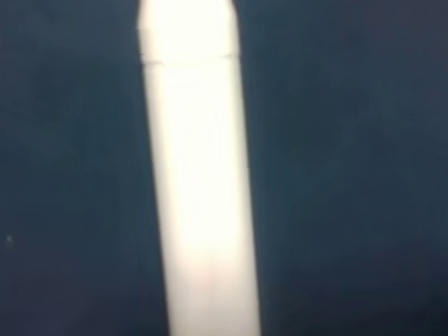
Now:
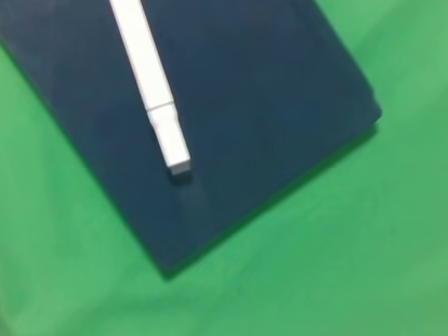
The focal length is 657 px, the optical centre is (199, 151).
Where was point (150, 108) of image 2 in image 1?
out of view
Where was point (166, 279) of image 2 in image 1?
out of view
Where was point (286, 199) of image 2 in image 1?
out of view
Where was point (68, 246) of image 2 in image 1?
out of view
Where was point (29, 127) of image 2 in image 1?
out of view
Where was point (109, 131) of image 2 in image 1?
out of view
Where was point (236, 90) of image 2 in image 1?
out of view
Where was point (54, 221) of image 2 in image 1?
out of view
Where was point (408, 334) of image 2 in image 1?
out of view
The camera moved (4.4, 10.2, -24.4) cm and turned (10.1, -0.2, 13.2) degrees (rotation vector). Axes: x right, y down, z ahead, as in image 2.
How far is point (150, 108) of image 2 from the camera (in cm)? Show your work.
In image 1: out of view, so can't triangulate
Depth ≈ 36.2 cm
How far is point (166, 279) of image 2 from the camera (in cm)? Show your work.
In image 1: out of view, so can't triangulate
Depth ≈ 38.3 cm
